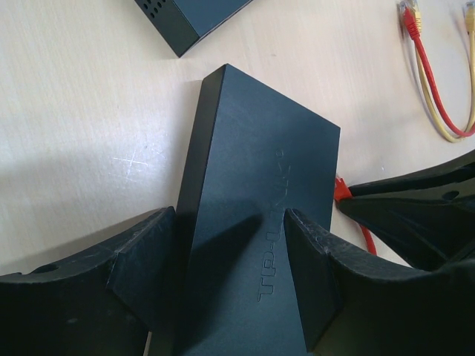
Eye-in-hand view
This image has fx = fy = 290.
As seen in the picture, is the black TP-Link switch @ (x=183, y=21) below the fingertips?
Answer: No
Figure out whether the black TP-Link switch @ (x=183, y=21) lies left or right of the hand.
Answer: Left
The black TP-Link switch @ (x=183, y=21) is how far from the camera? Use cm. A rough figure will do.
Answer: 14 cm
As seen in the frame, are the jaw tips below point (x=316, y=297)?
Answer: No
